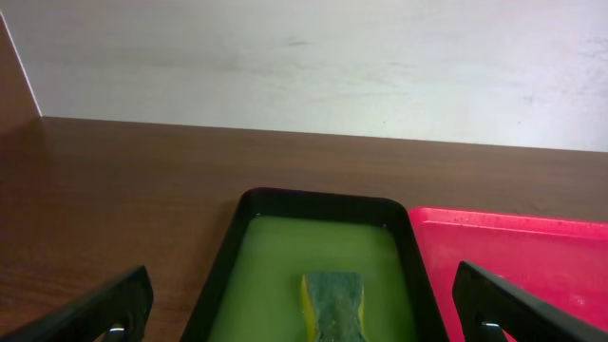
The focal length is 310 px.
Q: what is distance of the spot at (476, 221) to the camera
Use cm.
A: 38.8 centimetres
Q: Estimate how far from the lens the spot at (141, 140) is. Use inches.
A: 21.7 inches
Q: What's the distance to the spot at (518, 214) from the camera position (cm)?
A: 42.2 centimetres
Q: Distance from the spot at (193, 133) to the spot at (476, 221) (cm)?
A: 49.5 centimetres
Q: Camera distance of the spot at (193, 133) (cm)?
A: 58.9 centimetres
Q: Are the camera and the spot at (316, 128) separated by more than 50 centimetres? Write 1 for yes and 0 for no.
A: 1
